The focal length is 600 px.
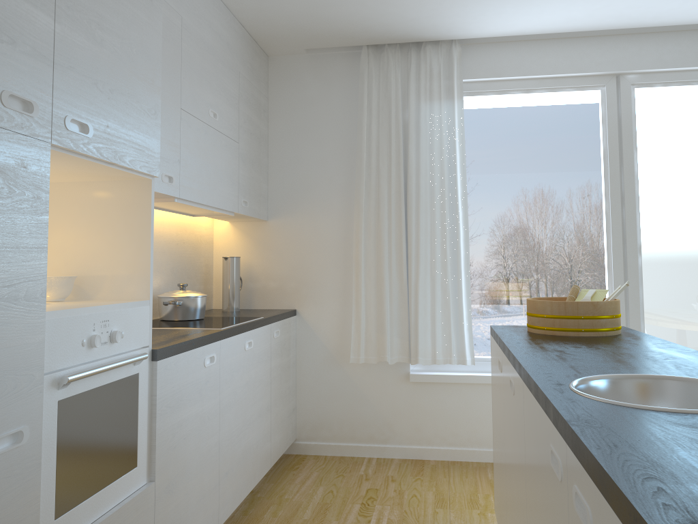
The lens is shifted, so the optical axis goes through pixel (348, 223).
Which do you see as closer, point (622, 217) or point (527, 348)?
point (527, 348)

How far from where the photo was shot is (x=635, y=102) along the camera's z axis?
391 centimetres

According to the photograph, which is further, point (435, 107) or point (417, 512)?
point (435, 107)

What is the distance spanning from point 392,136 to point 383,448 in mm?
2026

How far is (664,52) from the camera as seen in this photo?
150 inches

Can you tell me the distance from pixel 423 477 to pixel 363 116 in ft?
7.46

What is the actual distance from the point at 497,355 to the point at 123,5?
6.28 ft

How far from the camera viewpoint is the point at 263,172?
406cm

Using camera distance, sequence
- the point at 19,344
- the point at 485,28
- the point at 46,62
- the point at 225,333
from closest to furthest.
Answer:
1. the point at 19,344
2. the point at 46,62
3. the point at 225,333
4. the point at 485,28

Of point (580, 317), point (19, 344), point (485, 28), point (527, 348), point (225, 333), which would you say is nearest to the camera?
point (19, 344)

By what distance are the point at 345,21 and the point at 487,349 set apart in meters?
2.26

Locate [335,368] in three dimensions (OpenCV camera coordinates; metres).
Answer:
(-0.09, 0.96, 3.99)

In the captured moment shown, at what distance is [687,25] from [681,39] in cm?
9

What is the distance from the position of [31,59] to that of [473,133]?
305 cm

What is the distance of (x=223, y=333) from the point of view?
272 cm

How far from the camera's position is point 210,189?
3.12 meters

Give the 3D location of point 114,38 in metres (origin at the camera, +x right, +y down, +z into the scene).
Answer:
(-0.72, -0.57, 1.85)

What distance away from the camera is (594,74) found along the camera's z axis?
391 centimetres

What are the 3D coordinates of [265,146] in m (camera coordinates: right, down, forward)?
(-0.57, -0.53, 4.12)

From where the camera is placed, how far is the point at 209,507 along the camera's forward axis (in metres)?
2.53

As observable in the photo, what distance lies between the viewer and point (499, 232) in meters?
3.98

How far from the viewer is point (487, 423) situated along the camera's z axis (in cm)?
382

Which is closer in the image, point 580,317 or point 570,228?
point 580,317
